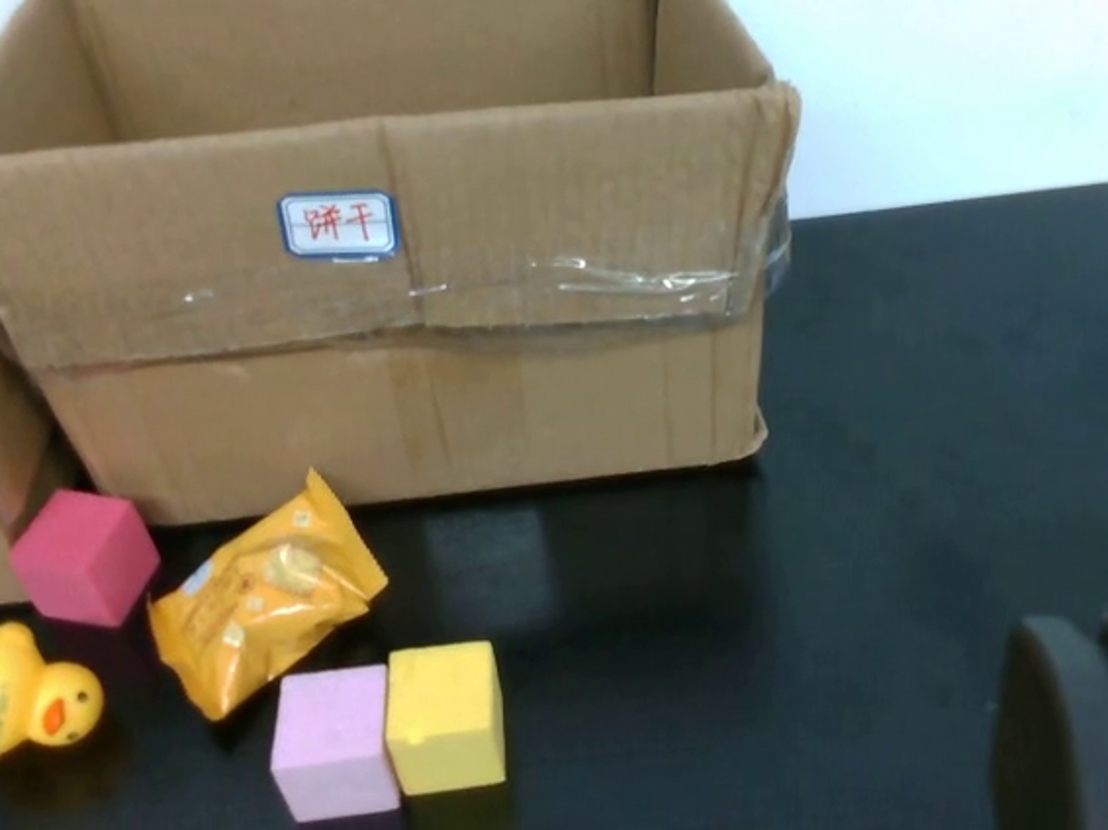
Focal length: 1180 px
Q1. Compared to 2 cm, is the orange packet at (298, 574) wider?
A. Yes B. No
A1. A. Yes

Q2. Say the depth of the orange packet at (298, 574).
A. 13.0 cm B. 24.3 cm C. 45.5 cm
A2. C. 45.5 cm

